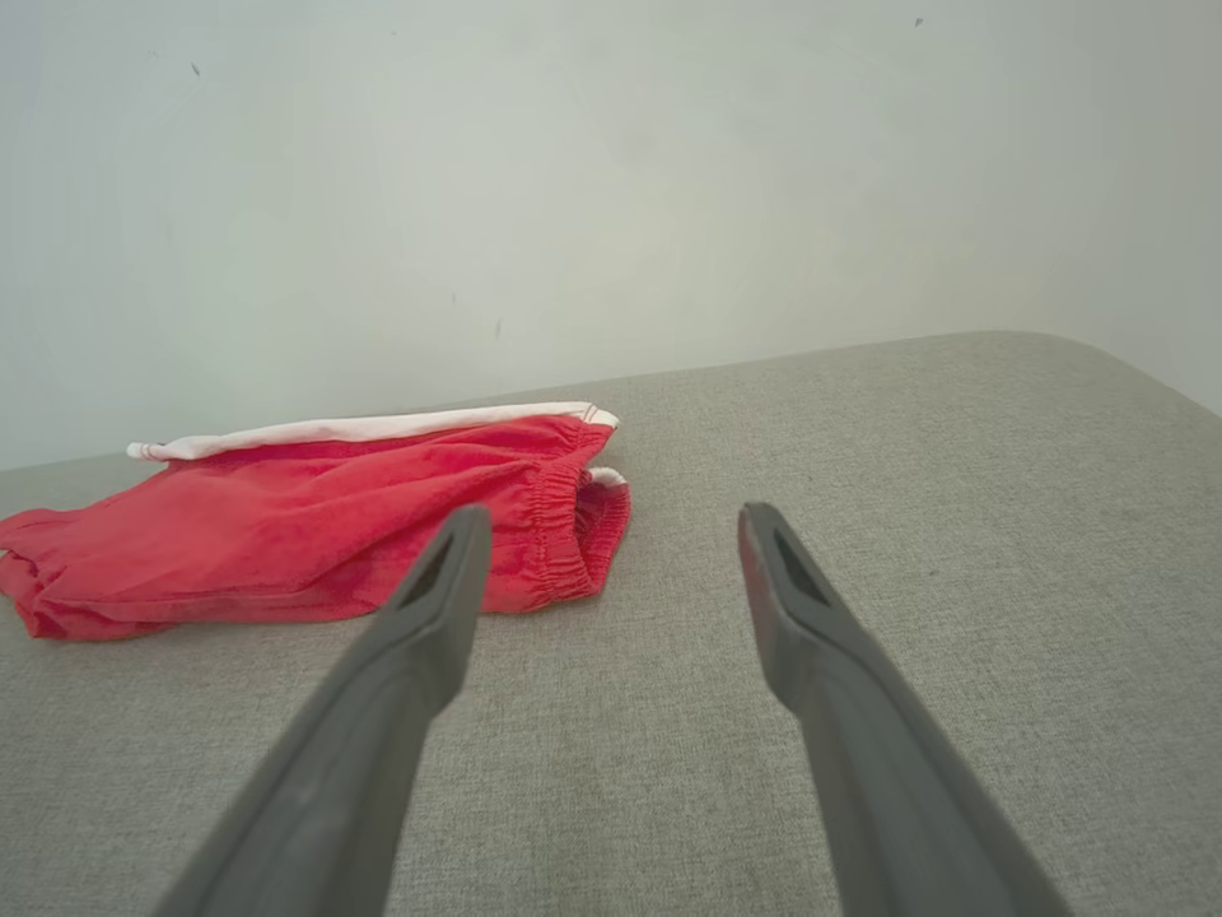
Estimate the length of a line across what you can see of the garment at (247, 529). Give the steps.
Physical size ≈ 29.2 cm
Opposite edges: (0, 548), (629, 500)
Size in pixels = sqrt((629 - 0)^2 + (548 - 500)^2) = 631 px
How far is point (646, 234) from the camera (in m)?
0.542
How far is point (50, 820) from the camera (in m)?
0.196
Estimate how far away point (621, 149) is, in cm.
50.8
